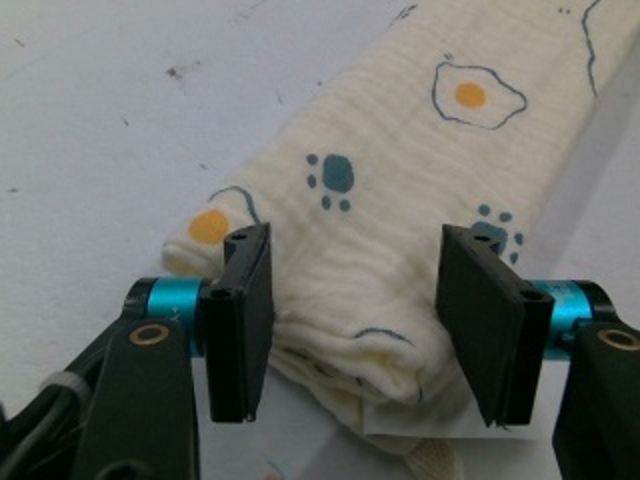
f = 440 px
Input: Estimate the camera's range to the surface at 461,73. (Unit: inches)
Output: Approximately 5.6in
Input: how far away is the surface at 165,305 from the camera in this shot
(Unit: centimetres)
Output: Approximately 7.5cm
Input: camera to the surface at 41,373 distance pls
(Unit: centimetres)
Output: Approximately 10.3cm
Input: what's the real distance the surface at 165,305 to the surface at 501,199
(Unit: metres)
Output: Approximately 0.089m
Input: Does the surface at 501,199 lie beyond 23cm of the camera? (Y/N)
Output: N
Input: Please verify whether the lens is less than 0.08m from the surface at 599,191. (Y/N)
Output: N
